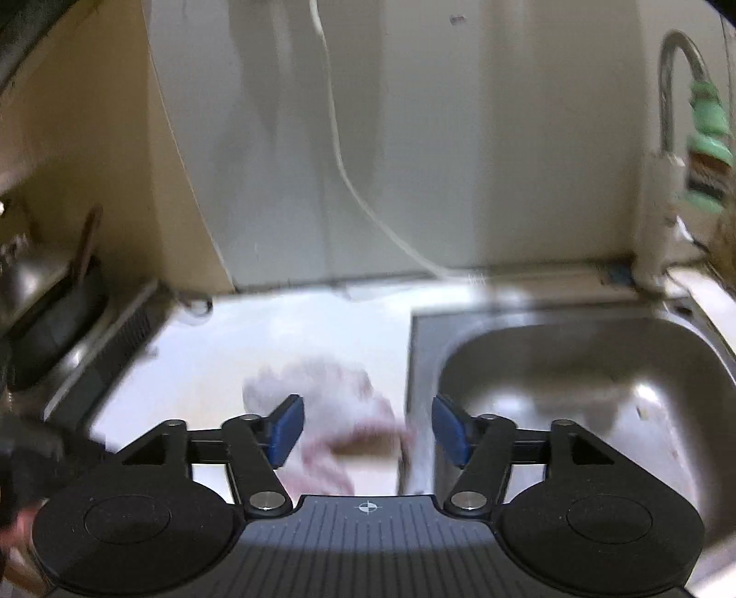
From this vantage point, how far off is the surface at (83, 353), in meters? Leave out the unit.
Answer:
0.37
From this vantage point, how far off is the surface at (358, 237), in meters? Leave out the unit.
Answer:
0.47
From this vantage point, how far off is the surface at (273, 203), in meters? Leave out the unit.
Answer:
0.45
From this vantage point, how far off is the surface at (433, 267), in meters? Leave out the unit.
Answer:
0.48
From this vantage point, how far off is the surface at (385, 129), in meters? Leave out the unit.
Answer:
0.37
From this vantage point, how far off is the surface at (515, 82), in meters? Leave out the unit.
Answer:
0.30
